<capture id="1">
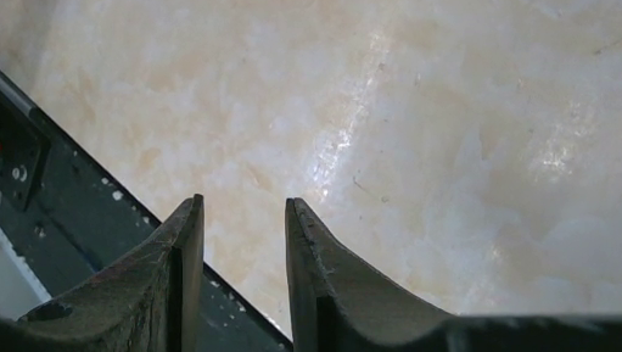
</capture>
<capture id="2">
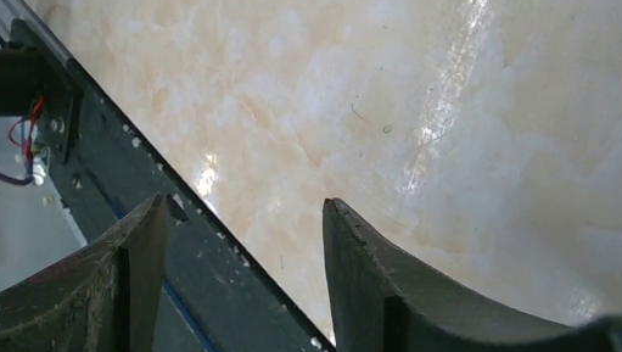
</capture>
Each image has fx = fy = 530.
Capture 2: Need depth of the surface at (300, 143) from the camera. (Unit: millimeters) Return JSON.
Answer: {"estimate_mm": 227}
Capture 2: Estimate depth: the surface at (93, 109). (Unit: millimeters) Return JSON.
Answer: {"estimate_mm": 388}
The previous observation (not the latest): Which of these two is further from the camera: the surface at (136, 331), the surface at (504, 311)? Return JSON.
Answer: {"estimate": "surface at (504, 311)"}
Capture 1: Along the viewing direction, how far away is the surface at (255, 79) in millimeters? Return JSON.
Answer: {"estimate_mm": 294}
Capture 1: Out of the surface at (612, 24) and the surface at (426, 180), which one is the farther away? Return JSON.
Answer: {"estimate": "surface at (426, 180)"}
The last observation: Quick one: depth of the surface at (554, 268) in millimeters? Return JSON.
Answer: {"estimate_mm": 157}
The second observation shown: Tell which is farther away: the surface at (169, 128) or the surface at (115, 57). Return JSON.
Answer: {"estimate": "surface at (115, 57)"}
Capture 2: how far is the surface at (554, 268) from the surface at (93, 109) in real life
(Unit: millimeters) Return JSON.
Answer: {"estimate_mm": 339}
